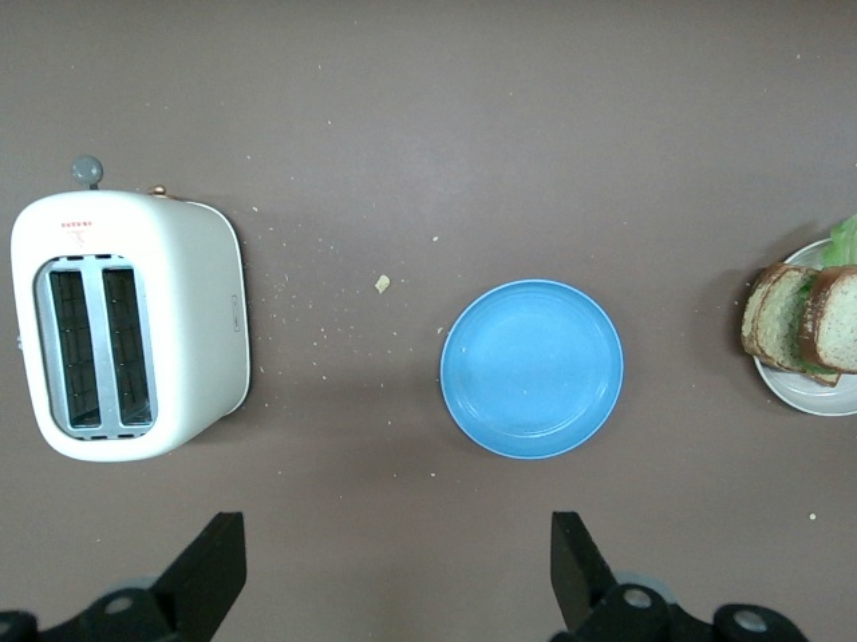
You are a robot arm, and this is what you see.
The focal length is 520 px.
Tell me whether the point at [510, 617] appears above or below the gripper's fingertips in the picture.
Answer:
below
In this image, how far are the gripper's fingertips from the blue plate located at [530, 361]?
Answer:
43.3cm
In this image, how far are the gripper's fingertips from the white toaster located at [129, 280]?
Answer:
37.6cm
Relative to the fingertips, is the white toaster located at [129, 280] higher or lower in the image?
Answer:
higher
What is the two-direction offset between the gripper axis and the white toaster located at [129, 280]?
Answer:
24.4cm left, 7.7cm up
